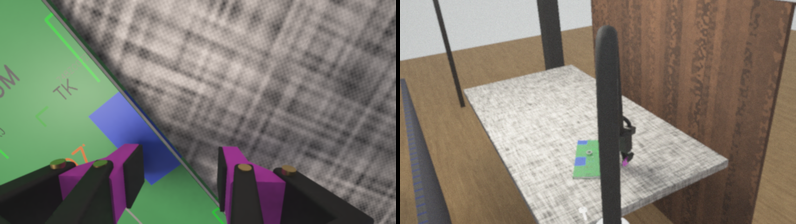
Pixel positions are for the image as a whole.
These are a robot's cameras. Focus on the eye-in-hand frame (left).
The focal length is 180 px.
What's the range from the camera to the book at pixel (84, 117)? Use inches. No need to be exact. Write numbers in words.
Four inches.
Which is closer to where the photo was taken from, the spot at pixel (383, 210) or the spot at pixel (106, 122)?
The spot at pixel (106, 122).
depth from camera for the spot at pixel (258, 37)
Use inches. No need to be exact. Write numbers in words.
Four inches.
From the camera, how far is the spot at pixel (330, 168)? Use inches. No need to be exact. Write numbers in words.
Four inches.
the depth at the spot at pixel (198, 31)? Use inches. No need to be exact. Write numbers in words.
Four inches.
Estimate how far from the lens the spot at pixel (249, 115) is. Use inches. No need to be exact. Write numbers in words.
Four inches.
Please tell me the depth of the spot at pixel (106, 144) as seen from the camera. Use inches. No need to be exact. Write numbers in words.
Four inches.
